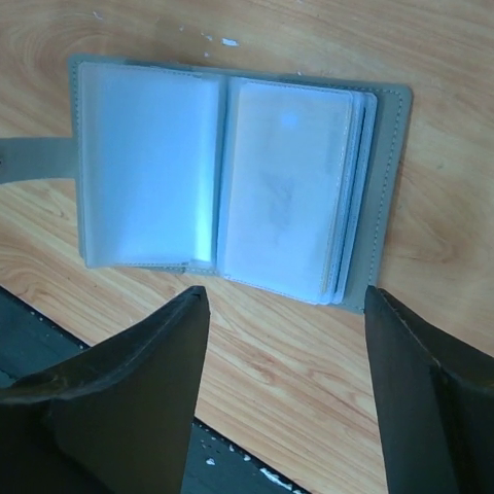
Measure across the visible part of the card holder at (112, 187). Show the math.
True size ≈ 17.1 cm
Edges: (29, 137), (390, 200)
Size in the image = √((390 − 29)² + (200 − 137)²) = 366 px
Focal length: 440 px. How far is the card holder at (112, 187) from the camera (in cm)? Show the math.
Distance = focal length × true size ÷ size in the image = 440 × 17.1 ÷ 366 = 20.6 cm
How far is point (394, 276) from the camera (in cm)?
20.4
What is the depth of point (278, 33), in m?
0.195
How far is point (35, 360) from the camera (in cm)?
31.8
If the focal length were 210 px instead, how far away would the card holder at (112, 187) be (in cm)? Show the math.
Distance = focal length × true size ÷ size in the image = 210 × 17.1 ÷ 366 = 9.8 cm
